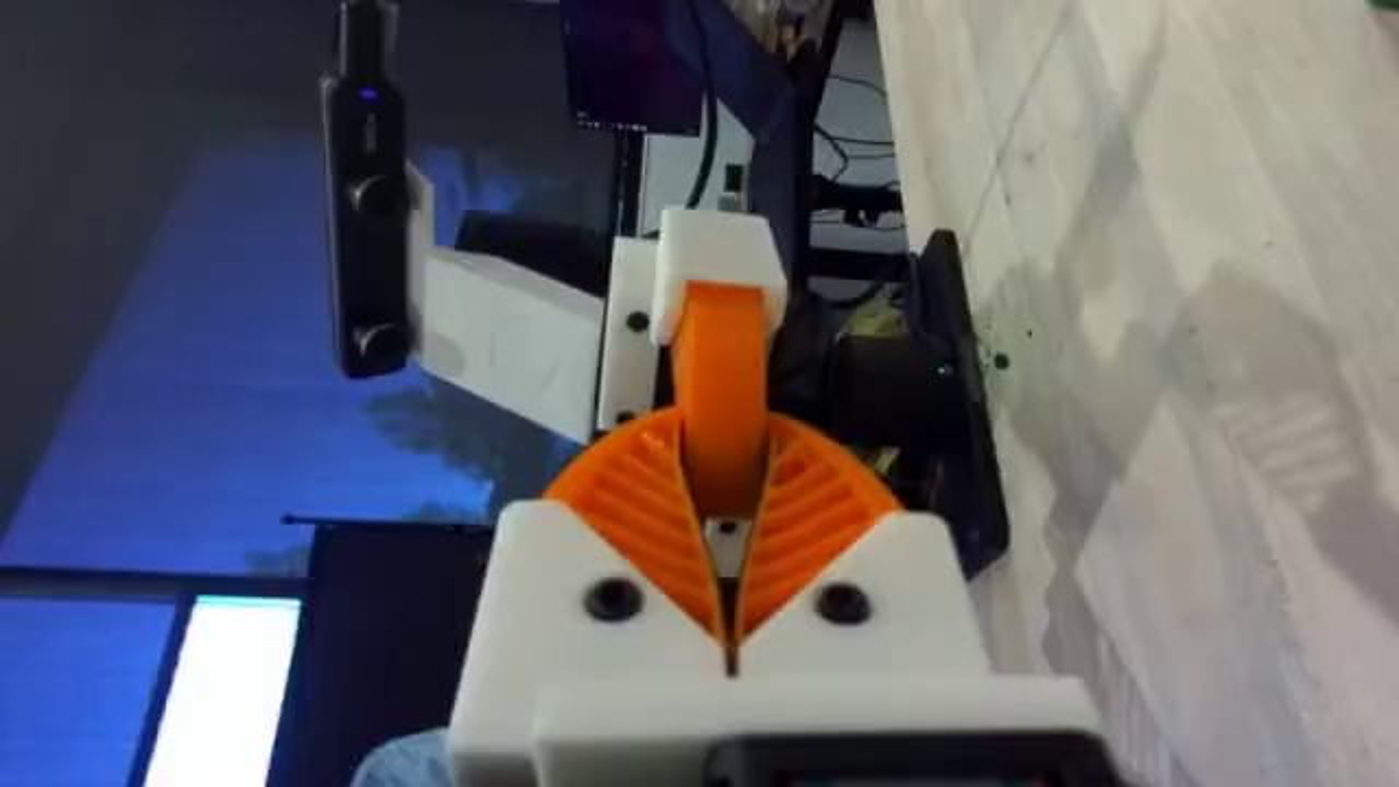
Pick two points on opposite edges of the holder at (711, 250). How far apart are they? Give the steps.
Actual size ≈ 3.3 cm
Opposite edges: (654, 276), (783, 276)
Size in the image = 783 - 654 = 129 px
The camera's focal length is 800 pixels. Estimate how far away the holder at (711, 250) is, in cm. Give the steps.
Distance = focal length * actual size / size in the image = 800 * 3.3 / 129 = 20.5 cm
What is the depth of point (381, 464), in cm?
243.5
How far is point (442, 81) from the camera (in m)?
3.16
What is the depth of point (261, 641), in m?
2.19
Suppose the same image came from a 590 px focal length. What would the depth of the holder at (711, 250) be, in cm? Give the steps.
Distance = focal length * actual size / size in the image = 590 * 3.3 / 129 = 15.1 cm
